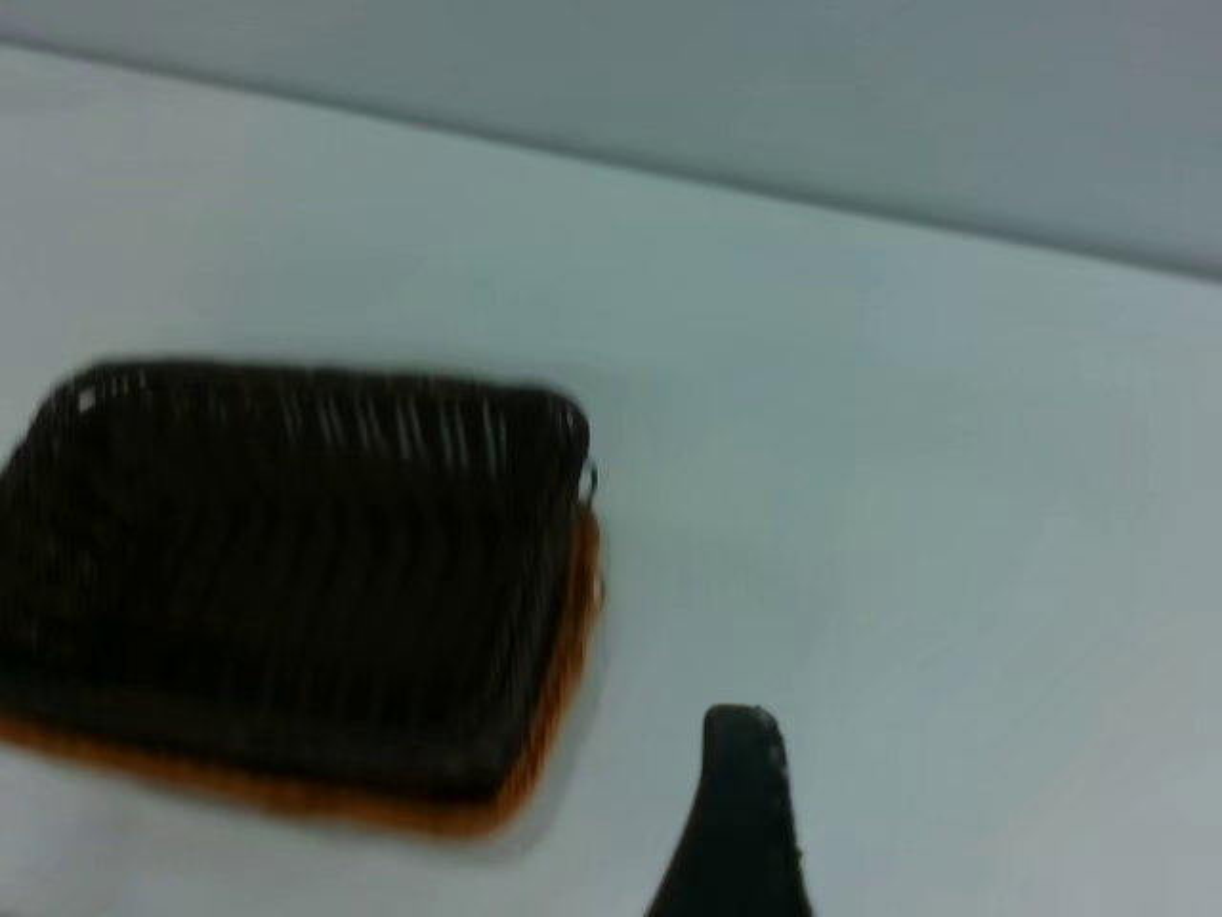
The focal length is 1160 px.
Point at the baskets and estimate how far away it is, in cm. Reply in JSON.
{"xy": [285, 575], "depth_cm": 67.0}
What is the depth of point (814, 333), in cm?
73.7
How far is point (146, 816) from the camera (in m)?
0.628
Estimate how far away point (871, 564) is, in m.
0.672
